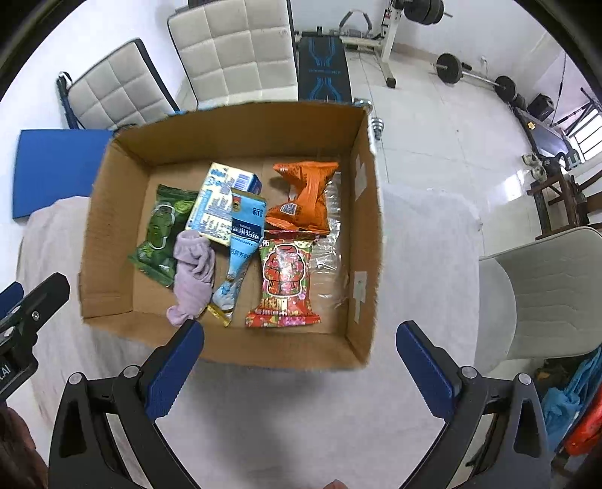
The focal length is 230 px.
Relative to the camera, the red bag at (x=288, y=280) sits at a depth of 23.4 centimeters.
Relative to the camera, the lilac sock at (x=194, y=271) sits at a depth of 22.7 centimeters.
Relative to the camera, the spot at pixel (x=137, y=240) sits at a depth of 27.5 centimeters.
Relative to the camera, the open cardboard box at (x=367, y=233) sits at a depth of 19.5 centimeters.
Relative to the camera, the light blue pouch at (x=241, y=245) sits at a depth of 22.6 centimeters.
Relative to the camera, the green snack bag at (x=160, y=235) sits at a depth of 24.1 centimeters.
